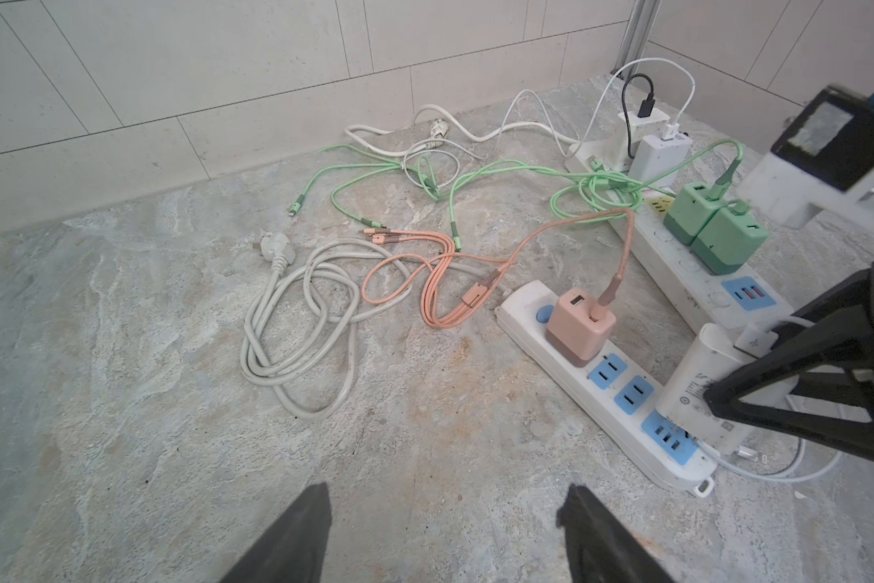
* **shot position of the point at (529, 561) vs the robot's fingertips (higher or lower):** Lower.
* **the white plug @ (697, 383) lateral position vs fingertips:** Right: 0.157 m.
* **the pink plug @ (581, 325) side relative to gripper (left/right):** Right.
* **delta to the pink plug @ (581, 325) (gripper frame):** Right: 0.099 m, down: 0.052 m and forward: 0.163 m.
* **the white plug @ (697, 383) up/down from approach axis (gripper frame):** Down: 0.062 m.
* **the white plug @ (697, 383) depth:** 0.225 m.
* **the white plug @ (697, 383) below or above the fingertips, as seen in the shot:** Above.
